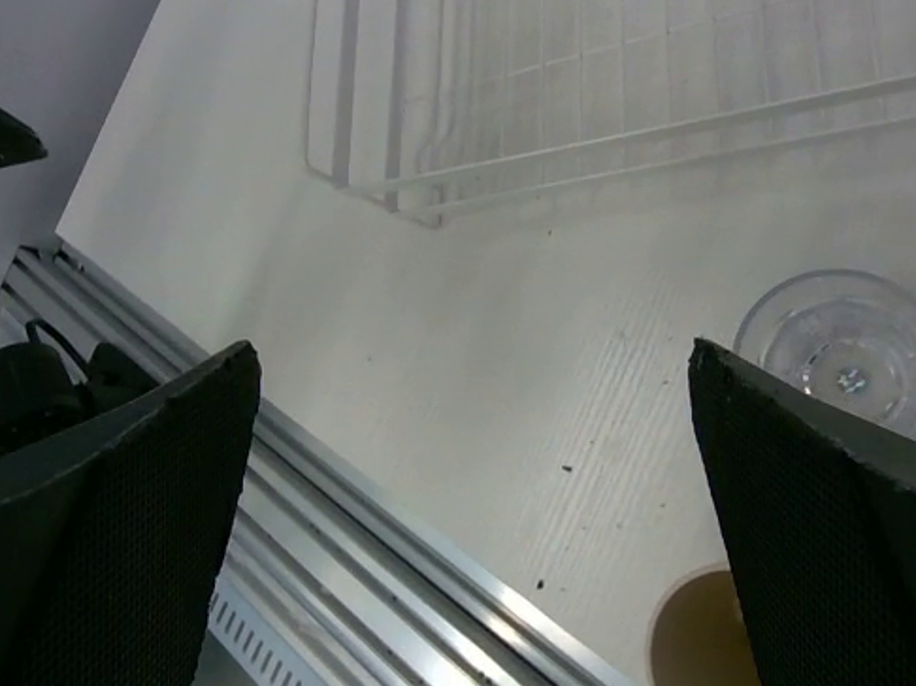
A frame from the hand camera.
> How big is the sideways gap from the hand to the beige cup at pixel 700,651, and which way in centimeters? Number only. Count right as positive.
+10
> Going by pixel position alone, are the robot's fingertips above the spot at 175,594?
yes
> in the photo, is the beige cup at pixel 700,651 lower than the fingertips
yes
